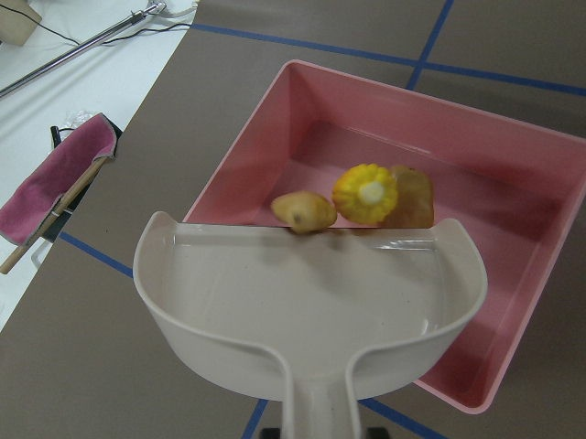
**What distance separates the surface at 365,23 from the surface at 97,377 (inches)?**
23.2 inches.

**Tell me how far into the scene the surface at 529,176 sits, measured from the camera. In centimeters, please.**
42.4 centimeters.

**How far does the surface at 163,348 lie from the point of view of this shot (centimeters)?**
51.1 centimeters.

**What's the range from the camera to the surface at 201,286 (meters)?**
0.255 meters.

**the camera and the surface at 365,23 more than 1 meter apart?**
Nope.

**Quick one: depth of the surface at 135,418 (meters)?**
0.490 meters.

